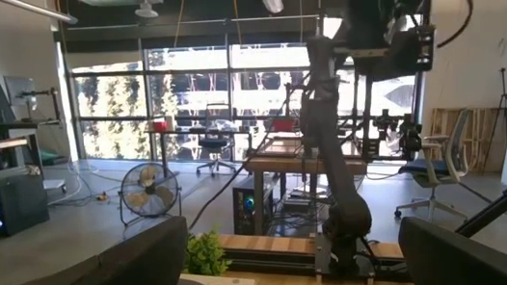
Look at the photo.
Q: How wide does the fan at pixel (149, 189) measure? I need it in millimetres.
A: It measures about 574 mm.
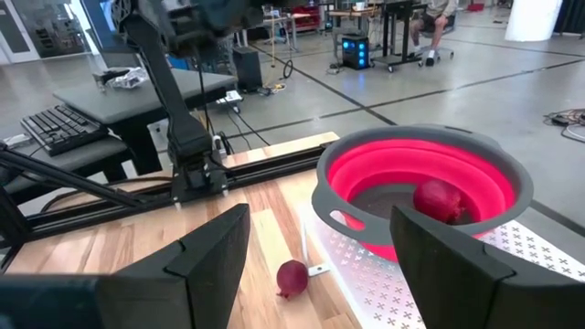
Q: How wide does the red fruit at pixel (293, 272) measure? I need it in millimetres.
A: It measures about 44 mm.
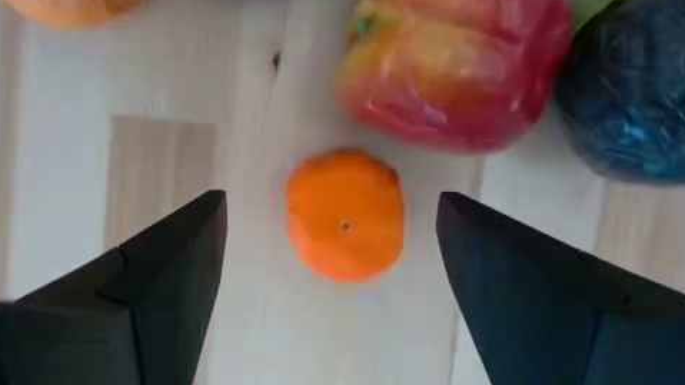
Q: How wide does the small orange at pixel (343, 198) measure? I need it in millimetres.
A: It measures about 36 mm.
